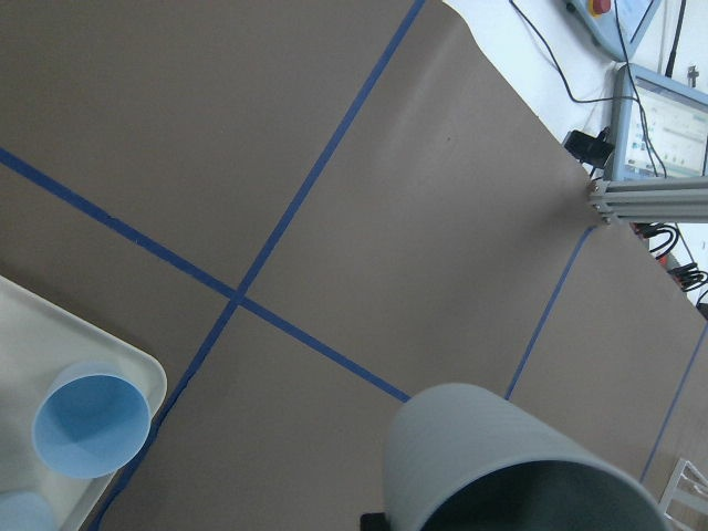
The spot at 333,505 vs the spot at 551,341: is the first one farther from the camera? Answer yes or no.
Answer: no
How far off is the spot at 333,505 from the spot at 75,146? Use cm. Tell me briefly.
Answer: About 44.5 cm, straight-line.
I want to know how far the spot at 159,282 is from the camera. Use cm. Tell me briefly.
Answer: Somewhere near 46.3 cm.
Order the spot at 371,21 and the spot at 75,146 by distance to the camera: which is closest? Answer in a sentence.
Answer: It looks like the spot at 75,146 is nearer.
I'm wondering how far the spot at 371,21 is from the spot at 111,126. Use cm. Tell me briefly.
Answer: About 28.7 cm apart.
